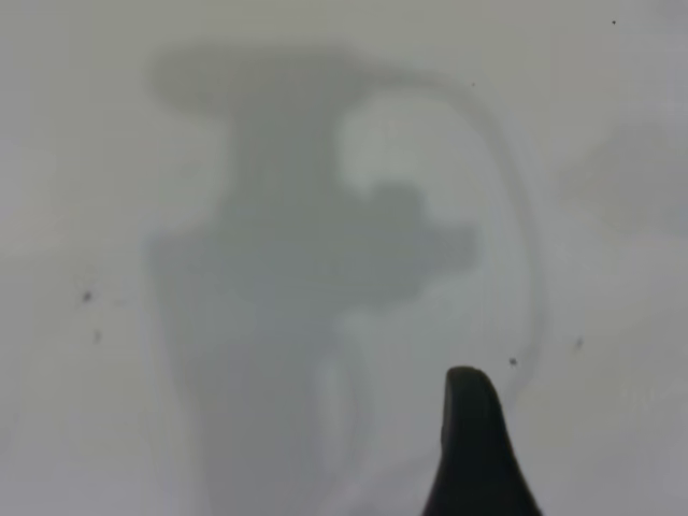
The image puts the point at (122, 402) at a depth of 13.1 in.
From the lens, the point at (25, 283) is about 12.3 in away.
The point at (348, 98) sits 12.0 in from the camera.
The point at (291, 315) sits 12.9 in from the camera.
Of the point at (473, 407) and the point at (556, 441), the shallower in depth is the point at (473, 407).
